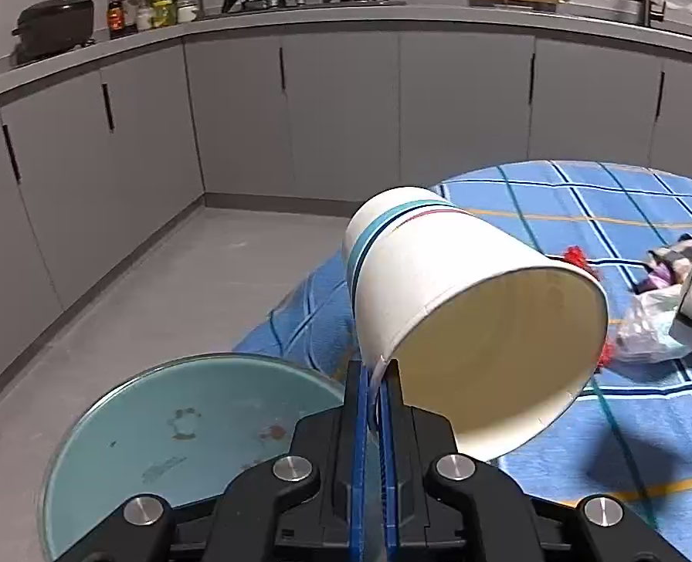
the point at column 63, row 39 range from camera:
124cm
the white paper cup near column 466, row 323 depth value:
15cm
